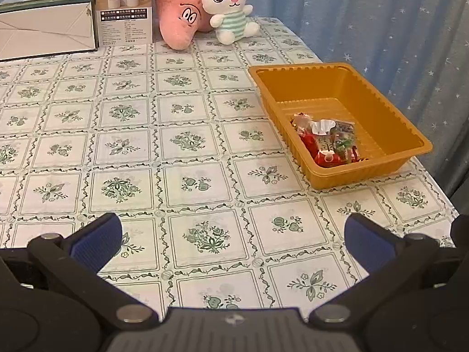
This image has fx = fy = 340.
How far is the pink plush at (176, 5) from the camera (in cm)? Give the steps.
True size ≈ 10.9 cm
Endpoints: (156, 9), (201, 1)
Apparent size = √((201 − 156)² + (9 − 1)²) = 46 px
Depth = focal length × true size / apparent size = 340 × 10.9 / 46 = 80.6 cm
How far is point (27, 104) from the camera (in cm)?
55.5
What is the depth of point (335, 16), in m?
1.056
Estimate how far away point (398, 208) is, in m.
0.440
